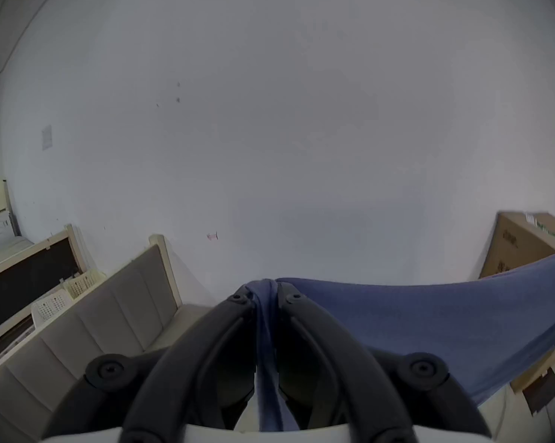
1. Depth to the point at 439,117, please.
Somewhere near 534mm.
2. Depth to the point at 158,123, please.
Somewhere near 678mm.
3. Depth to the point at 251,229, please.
Somewhere near 792mm.
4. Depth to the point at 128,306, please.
Somewhere near 630mm.
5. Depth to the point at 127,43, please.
Somewhere near 539mm.
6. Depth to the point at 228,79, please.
Somewhere near 592mm.
